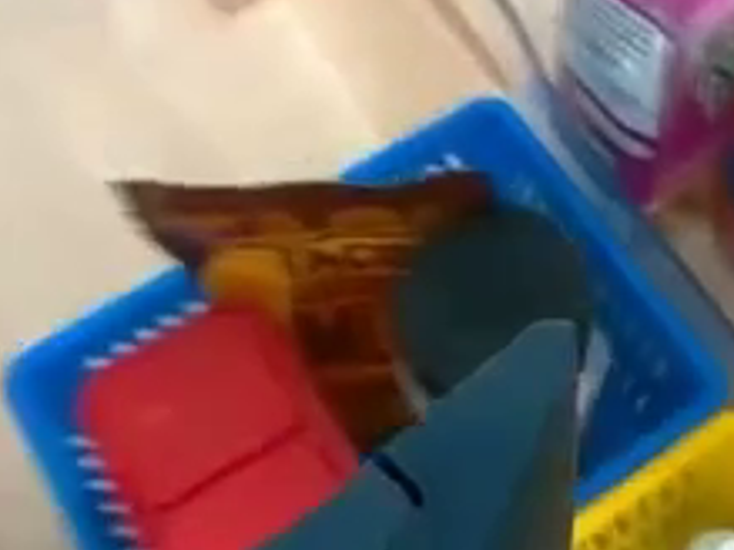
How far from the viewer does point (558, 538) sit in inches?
3.46

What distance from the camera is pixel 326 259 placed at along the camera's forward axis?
0.265 metres

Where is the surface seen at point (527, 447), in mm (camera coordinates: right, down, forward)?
(11, 12, 77)

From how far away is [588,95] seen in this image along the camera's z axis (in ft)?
0.929

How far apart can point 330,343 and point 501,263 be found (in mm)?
60

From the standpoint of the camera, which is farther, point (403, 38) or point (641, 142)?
point (403, 38)

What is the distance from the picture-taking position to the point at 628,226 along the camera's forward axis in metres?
0.305

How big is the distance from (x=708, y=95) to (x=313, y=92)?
0.171 m

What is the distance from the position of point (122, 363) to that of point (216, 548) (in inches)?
1.94

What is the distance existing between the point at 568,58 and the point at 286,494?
127 mm

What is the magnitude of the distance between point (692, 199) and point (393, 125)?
0.392ft

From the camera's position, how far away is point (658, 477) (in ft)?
0.862

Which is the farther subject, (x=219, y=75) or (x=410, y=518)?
(x=219, y=75)

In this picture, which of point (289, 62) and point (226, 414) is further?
point (289, 62)

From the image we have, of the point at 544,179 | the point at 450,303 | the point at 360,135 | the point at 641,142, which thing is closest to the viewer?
the point at 450,303

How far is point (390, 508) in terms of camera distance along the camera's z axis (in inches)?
2.76

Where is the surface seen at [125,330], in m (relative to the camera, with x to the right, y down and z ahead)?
(-0.061, 0.014, 0.307)

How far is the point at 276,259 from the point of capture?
0.877 ft

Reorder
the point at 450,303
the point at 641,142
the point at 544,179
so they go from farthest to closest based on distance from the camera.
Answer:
the point at 544,179
the point at 641,142
the point at 450,303

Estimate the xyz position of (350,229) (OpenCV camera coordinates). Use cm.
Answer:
(-0.3, -1.0, 25.3)

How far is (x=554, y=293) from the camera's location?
227 millimetres

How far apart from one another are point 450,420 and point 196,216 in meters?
0.174

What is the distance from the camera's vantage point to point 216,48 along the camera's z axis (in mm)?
411
